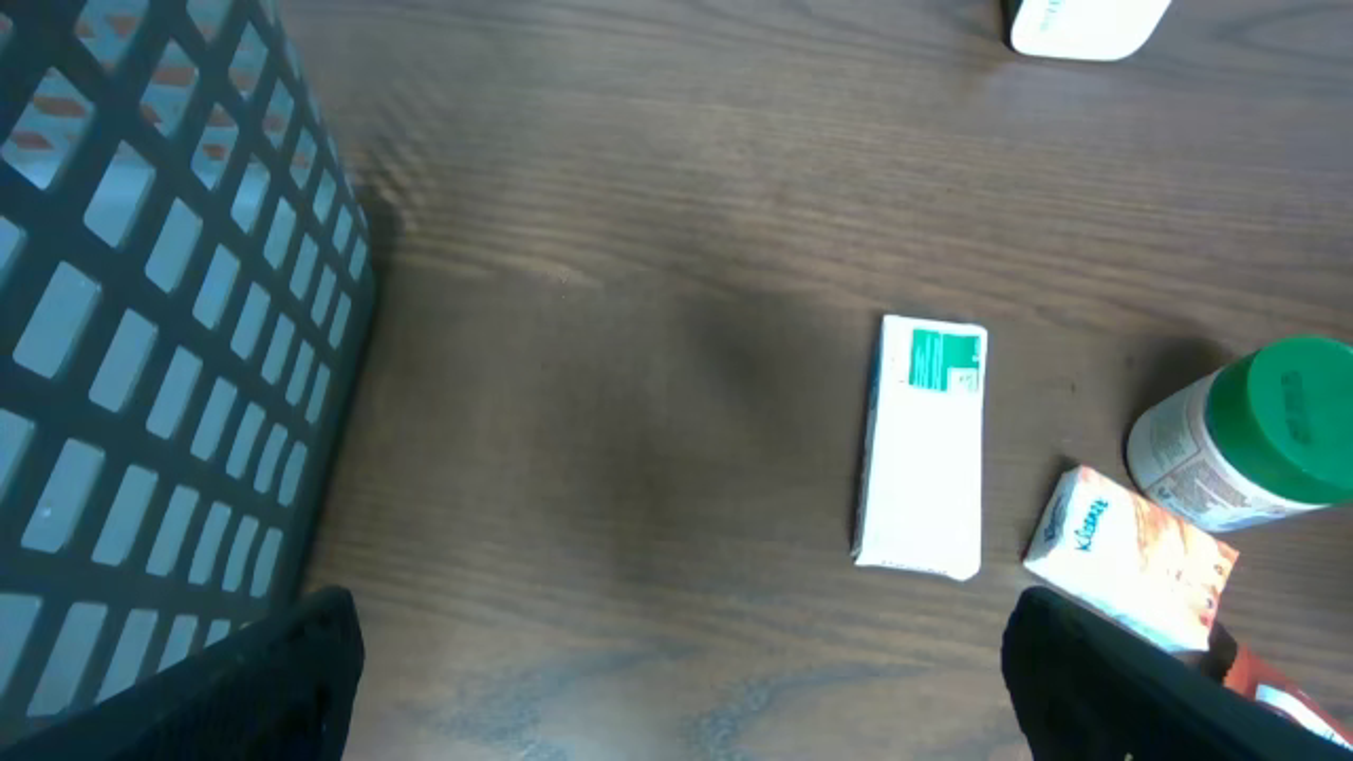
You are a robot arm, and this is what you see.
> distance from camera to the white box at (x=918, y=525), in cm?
30.3 cm
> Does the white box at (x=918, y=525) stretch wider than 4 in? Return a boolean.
false
